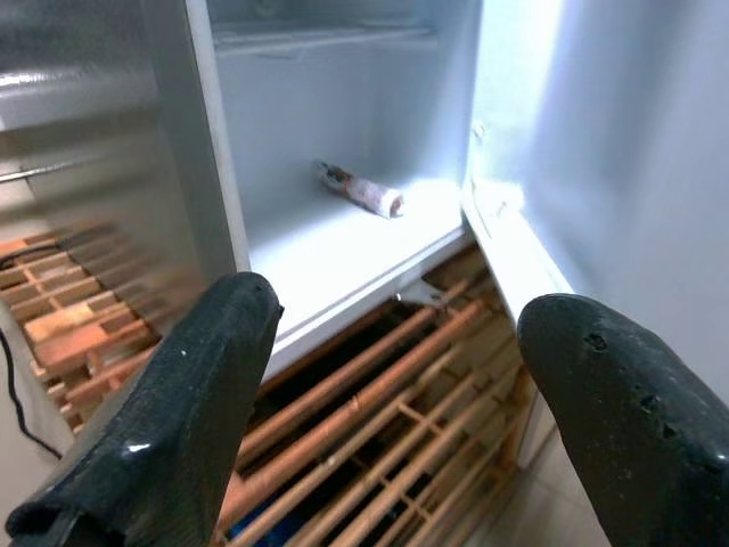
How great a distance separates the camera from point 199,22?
0.19 m

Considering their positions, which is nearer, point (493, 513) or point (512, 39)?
point (512, 39)

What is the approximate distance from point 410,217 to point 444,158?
100mm

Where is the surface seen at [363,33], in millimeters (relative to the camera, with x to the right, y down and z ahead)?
(3, -237, 467)

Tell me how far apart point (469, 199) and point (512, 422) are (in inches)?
18.50

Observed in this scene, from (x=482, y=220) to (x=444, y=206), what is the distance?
6.2 centimetres

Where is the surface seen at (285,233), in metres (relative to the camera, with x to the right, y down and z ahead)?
(-0.080, -0.034, 0.481)

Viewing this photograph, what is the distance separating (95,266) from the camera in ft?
1.39

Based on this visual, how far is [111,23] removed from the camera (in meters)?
0.21

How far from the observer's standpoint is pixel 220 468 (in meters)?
0.07

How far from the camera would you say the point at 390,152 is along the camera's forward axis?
23.53 inches

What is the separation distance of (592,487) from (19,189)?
63.9 centimetres

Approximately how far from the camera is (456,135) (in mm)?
514

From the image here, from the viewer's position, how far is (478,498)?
82.7 cm

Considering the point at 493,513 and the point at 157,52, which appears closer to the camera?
the point at 157,52

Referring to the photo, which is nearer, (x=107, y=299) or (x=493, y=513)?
(x=107, y=299)

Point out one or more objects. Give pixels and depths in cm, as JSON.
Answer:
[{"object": "bottom shelf", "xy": [342, 256], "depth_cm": 43.1}]

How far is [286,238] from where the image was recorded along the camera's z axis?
0.47 m
